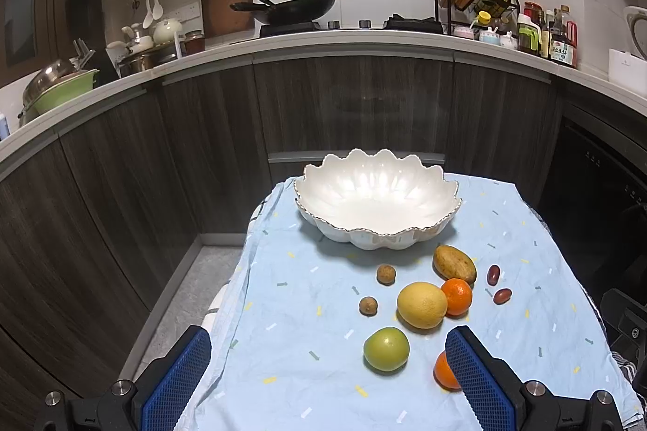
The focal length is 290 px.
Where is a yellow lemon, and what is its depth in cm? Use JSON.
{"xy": [423, 303], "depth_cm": 30.0}
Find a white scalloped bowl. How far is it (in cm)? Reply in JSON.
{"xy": [371, 202], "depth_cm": 53.5}
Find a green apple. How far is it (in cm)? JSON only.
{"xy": [387, 349], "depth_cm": 26.5}
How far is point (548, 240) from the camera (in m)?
0.408
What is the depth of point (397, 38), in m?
0.599
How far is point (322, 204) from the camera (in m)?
0.513
